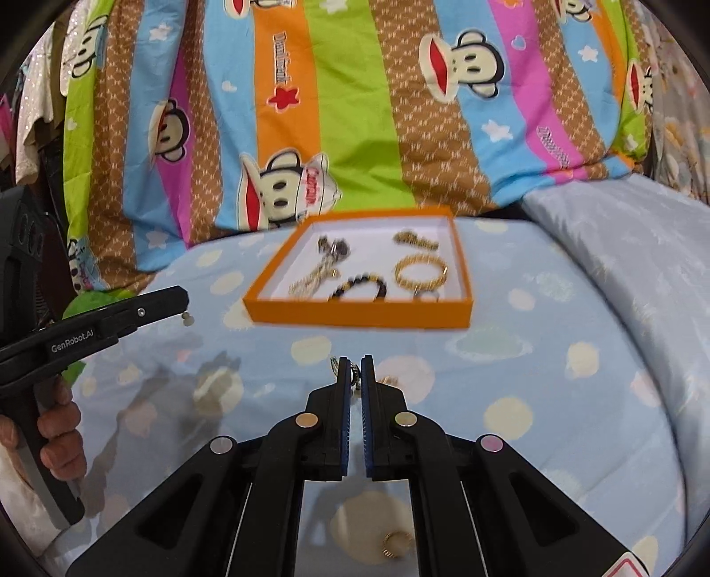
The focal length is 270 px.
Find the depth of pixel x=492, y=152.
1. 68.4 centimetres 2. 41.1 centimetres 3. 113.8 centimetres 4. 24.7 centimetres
2
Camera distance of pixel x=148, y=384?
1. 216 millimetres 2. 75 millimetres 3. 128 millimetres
1
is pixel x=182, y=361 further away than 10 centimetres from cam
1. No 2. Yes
2
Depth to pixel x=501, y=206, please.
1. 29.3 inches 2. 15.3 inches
2
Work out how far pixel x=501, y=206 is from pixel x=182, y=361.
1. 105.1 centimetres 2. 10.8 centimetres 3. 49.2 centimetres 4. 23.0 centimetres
3
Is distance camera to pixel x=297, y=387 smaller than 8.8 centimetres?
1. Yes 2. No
2
